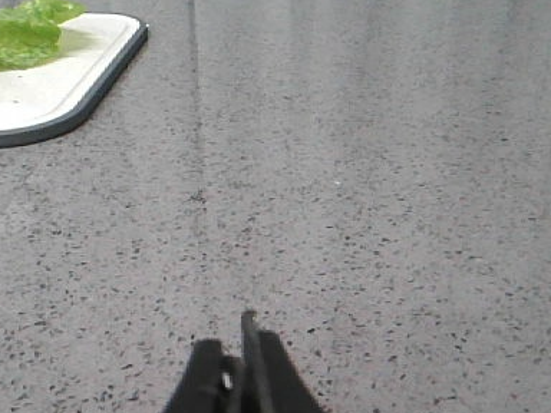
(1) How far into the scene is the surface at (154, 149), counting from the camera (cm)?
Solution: 36.4
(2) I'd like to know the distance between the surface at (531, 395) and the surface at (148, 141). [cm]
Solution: 23.1
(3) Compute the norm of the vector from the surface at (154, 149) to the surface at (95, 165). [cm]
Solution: 3.3
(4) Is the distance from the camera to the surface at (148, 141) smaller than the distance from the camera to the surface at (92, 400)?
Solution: nope
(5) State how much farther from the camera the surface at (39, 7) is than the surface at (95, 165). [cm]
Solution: 13.9
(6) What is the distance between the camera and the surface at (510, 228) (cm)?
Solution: 30.3
